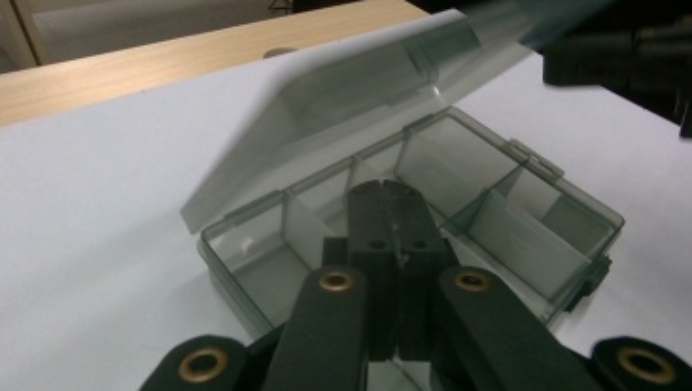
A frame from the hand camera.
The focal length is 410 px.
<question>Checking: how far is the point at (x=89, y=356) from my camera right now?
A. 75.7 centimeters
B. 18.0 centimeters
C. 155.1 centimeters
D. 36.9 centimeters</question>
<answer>B.</answer>
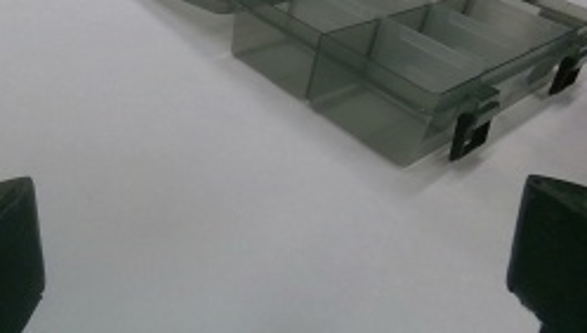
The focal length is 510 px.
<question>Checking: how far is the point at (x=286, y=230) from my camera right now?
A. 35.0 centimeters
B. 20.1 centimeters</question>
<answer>B.</answer>
